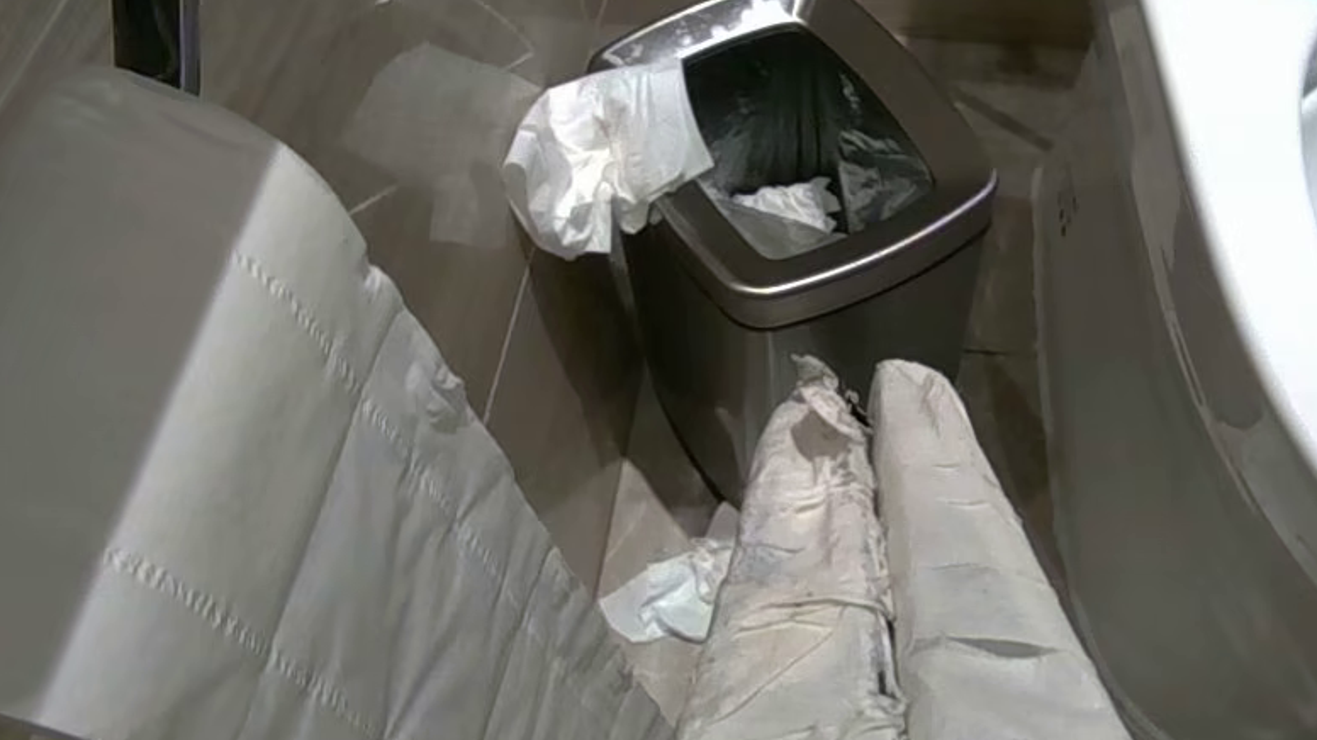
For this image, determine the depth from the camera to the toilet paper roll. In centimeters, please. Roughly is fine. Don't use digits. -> Sixteen centimetres.
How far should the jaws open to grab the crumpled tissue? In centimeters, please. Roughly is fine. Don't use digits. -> Eleven centimetres.
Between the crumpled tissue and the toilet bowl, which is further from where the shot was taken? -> The crumpled tissue.
